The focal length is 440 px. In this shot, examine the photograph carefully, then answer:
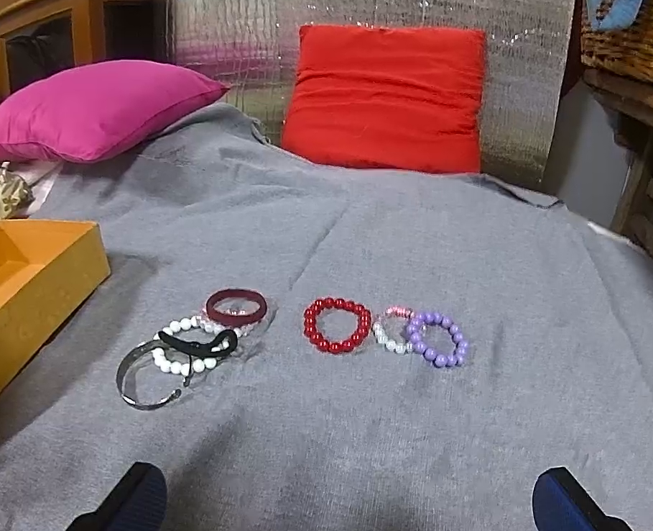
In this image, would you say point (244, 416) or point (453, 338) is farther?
point (453, 338)

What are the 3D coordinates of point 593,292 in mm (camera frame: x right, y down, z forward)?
(286, 20, 414)

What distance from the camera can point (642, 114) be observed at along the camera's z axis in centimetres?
59.4

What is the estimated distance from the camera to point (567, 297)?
40.6 cm

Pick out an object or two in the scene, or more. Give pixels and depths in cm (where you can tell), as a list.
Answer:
- red pillow (386, 101): 84.4 cm
- pale bead bracelet (391, 335)
- maroon bangle (235, 308)
- white bead bracelet (175, 366)
- pink pillow (95, 109): 57.3 cm
- red bead bracelet (337, 324)

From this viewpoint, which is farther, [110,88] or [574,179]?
[574,179]

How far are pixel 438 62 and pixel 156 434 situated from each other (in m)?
0.868

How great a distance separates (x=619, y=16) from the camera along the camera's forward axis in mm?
455

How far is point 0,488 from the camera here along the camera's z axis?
209 mm

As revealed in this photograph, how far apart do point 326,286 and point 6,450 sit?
1.010 feet

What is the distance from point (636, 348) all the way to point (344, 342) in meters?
0.281

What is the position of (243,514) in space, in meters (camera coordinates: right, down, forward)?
(-0.047, 0.134, 0.211)

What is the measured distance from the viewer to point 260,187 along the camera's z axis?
0.632 meters

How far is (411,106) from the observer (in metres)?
0.834

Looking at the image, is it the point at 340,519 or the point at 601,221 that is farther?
the point at 601,221

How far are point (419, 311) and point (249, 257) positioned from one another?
188mm

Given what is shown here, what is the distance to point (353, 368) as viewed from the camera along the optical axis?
1.030ft

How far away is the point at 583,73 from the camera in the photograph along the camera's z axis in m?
0.845
